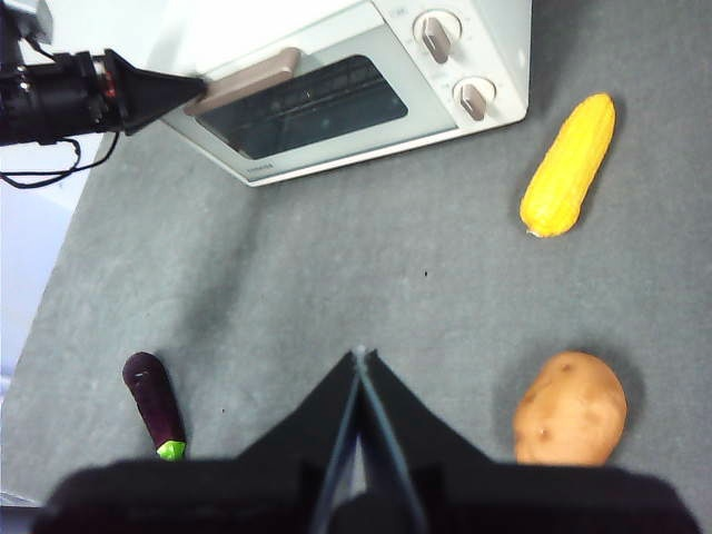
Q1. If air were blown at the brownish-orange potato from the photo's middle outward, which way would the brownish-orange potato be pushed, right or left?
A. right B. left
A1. A

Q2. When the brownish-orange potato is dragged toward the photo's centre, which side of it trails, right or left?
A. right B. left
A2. A

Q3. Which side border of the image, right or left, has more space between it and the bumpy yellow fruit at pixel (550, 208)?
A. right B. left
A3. B

